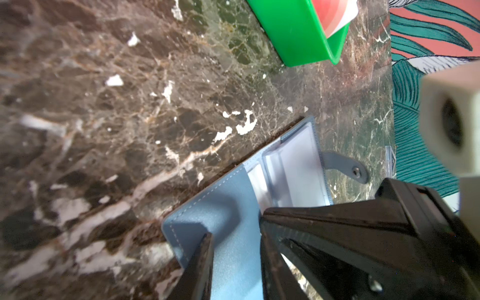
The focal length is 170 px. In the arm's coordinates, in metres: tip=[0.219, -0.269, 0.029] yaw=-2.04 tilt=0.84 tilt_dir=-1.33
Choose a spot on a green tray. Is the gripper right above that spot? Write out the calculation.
Green tray: pixel (287, 18)
Spot straight below the gripper: (224, 234)
Error right in the image ≈ 0.033 m
Error up in the image ≈ 0.130 m
Image right, in the arm's axes = (cos(yaw), sin(yaw)) = (cos(-2.04), sin(-2.04)) = (-0.452, -0.892)
Image up, in the arm's axes = (-sin(yaw), cos(yaw)) = (0.892, -0.452)
Move = error right × image right + error up × image up = 0.033 × (-0.452, -0.892) + 0.130 × (0.892, -0.452) = (0.101, -0.088) m
Target = tip + move = (0.219, -0.269) + (0.101, -0.088) = (0.320, -0.357) m
Distance to move = √(0.101² + (-0.088)²) = 0.134 m
Lined up (within 0.02 m)? 0.134 ≥ 0.02, so no
